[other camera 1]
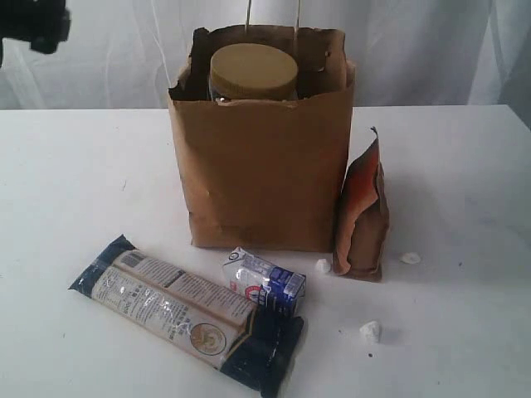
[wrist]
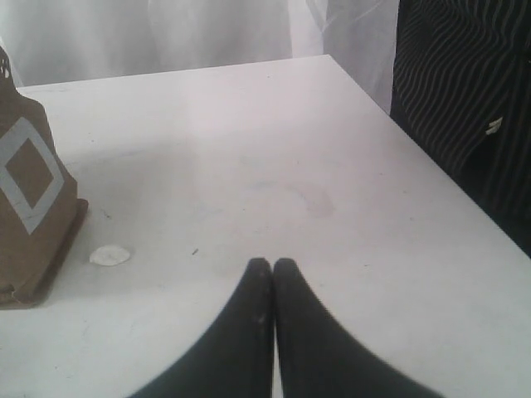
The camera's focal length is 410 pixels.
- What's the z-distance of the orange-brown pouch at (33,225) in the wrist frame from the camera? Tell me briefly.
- Looks like 31.1 cm.
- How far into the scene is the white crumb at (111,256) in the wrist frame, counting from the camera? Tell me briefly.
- Roughly 35.0 cm from the viewpoint.
